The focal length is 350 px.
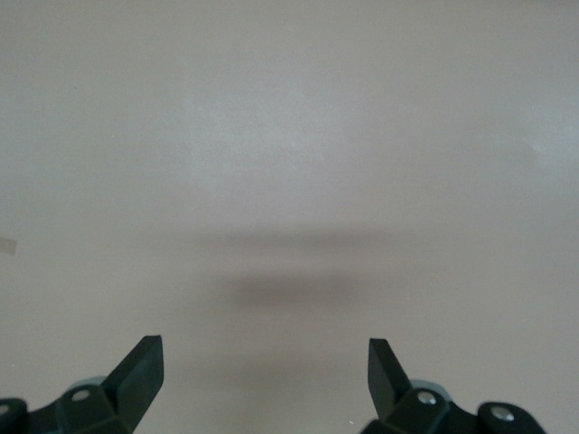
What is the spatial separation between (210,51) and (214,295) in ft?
1.218

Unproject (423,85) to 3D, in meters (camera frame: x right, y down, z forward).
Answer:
(0.204, -0.205, 0.537)

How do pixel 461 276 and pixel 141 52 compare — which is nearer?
pixel 141 52

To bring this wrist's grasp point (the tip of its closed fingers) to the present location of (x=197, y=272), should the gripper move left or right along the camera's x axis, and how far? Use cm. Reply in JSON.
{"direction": "left", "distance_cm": 13.7}

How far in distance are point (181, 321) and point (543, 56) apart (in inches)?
27.76

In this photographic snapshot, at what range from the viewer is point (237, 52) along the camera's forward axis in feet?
1.696

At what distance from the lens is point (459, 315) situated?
58.1 cm

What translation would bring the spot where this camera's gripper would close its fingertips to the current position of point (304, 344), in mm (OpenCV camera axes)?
(31, 146, 407)

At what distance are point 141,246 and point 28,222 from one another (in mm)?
172

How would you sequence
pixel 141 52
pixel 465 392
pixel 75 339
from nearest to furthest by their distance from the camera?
pixel 141 52 → pixel 75 339 → pixel 465 392

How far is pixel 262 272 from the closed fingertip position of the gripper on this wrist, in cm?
39.3

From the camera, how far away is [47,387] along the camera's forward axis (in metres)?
0.556

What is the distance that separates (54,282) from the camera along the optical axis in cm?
53.8

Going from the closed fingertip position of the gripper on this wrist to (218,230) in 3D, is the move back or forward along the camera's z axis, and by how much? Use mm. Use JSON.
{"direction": "forward", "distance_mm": 380}

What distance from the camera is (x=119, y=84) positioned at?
513 mm

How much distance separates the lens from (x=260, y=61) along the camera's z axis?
520 mm

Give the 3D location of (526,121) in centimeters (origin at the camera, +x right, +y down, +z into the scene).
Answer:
(37.4, -15.4, 55.2)

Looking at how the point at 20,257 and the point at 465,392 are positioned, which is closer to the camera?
the point at 20,257

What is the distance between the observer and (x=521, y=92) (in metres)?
0.546

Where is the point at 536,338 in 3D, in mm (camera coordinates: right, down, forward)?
(419, 206, 593)

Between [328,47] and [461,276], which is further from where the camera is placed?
[461,276]

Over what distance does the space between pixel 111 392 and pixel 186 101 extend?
0.479 metres

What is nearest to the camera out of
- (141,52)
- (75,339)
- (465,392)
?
(141,52)

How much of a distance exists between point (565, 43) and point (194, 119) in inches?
23.04

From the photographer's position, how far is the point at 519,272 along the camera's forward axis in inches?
22.78

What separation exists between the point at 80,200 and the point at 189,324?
253mm

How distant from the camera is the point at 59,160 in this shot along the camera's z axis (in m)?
0.519
